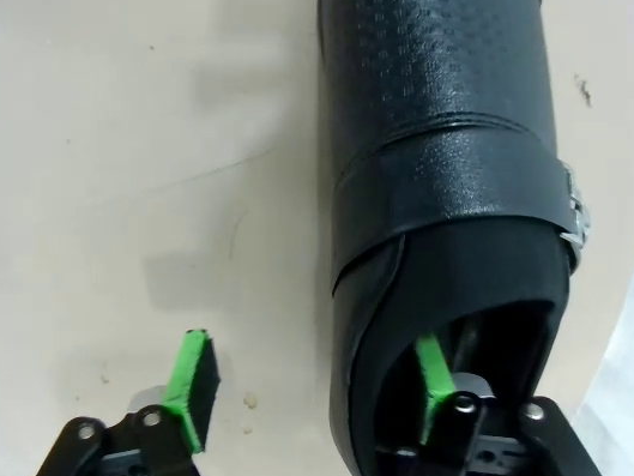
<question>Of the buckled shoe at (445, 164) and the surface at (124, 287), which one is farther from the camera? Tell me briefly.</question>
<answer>That would be the surface at (124, 287).</answer>
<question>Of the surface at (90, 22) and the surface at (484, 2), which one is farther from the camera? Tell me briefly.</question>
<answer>That would be the surface at (90, 22).</answer>
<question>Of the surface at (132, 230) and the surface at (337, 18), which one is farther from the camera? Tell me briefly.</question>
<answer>That would be the surface at (132, 230).</answer>
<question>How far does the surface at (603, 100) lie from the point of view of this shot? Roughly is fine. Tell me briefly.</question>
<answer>174 millimeters, roughly.</answer>
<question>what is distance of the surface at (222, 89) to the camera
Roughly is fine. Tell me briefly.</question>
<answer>Depth: 158 millimeters.</answer>
